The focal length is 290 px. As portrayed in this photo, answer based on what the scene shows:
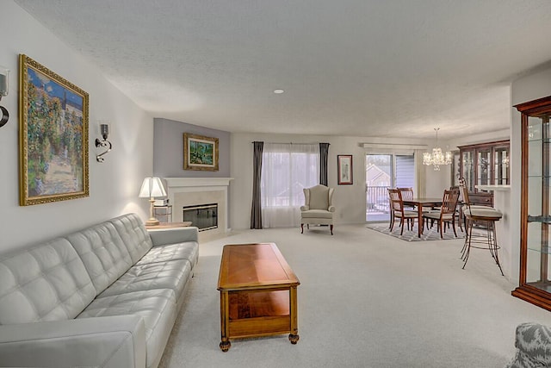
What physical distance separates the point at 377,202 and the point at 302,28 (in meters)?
7.40

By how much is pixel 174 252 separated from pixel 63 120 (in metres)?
1.56

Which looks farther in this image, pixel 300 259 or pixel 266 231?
pixel 266 231

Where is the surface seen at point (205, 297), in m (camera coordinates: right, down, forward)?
(-0.71, 1.15, 2.97)

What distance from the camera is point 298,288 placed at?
10.5 ft

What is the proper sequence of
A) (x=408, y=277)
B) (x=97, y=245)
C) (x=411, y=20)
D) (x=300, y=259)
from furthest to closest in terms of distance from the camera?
(x=300, y=259) > (x=408, y=277) > (x=97, y=245) > (x=411, y=20)

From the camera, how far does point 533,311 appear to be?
2.63m

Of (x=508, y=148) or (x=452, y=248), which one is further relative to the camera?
(x=508, y=148)

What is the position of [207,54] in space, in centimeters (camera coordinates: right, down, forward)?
(-58, -111, 253)

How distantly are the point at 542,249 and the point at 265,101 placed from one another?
11.5 ft

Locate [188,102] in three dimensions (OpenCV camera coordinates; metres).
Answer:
(-1.21, -1.13, 4.10)

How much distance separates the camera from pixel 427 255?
452cm

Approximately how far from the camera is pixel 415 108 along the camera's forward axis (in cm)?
450

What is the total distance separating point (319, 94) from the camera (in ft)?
12.3

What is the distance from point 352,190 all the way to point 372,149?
1205 millimetres

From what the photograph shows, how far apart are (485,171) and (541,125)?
4.14m

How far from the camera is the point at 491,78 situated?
10.4 feet

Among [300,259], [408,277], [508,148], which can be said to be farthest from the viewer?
[508,148]

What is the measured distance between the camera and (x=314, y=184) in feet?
23.9

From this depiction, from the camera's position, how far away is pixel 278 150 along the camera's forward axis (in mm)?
7027

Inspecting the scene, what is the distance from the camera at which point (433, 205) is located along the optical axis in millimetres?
6086

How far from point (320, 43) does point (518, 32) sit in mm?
1432

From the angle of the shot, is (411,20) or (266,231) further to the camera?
(266,231)
